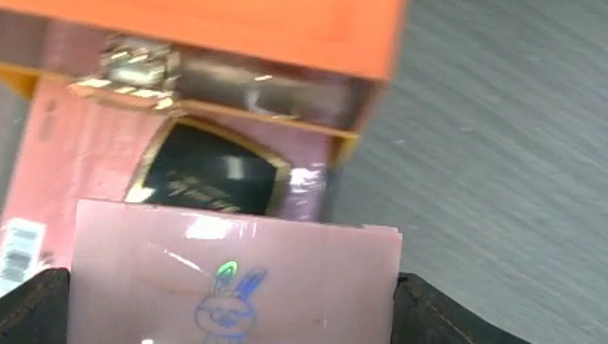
how far away is point x=585, y=127 from the camera in this shot
Tell me briefly.

41.4 centimetres or so.

Is point x=11, y=214 or is point x=147, y=222 the farther one from the camera? Answer in a sentence.

Point x=11, y=214 is deeper.

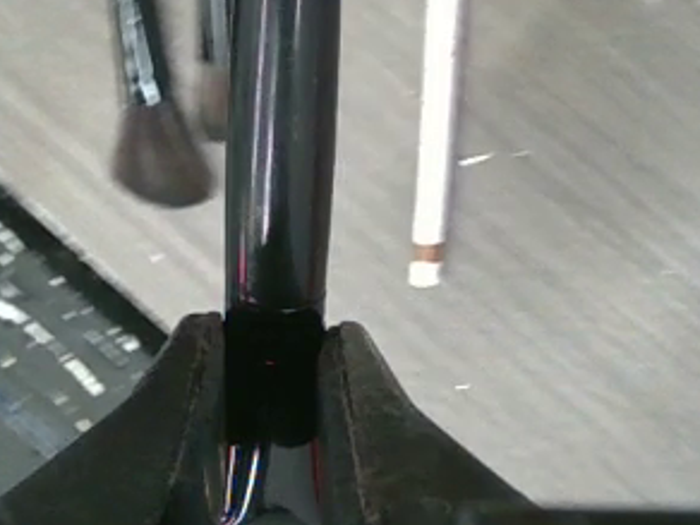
how far away is point x=276, y=269 from the camera in this shot
Tell me briefly.

14.2 centimetres or so.

Is point x=382, y=370 or is point x=169, y=92 the farther one from the camera? Answer in a sentence.

Point x=169, y=92 is deeper.

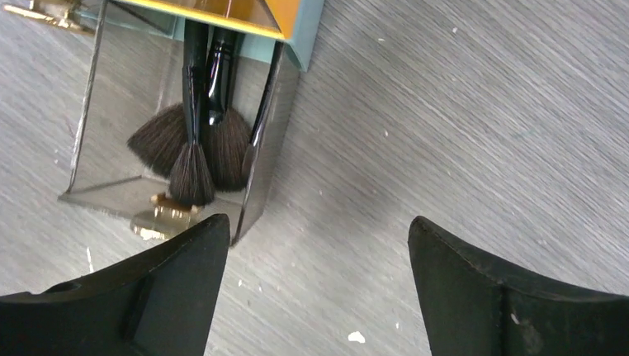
how far away is point x=557, y=87 from the camera in this shot
Tell me briefly.

20.3 centimetres or so.

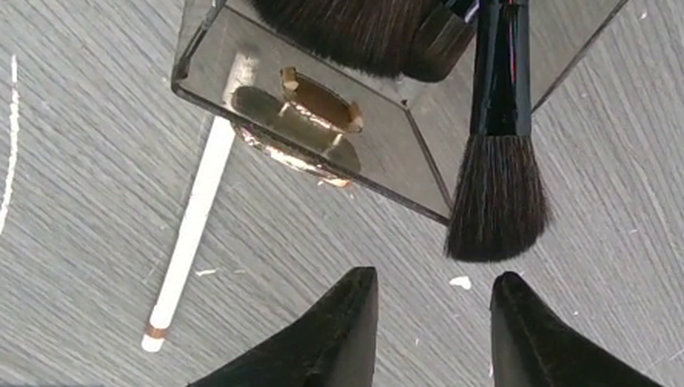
how far away is point x=455, y=20 from the camera in this shot
Tell me briefly.

20.0 centimetres or so.

